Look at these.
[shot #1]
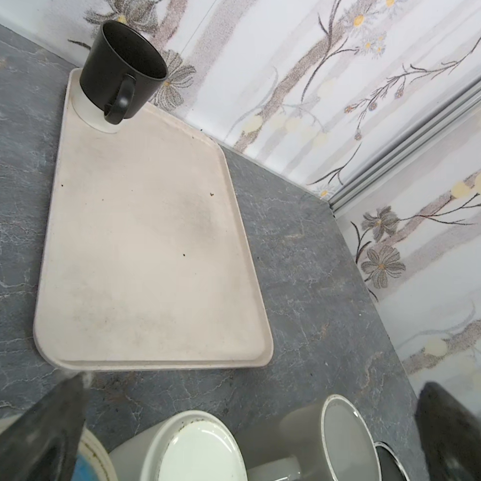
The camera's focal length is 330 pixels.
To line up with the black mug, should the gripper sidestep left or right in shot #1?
left

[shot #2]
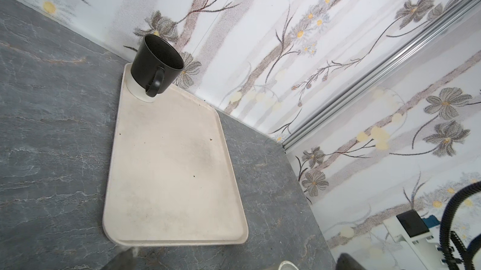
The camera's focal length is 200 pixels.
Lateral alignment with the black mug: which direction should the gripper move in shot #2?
left

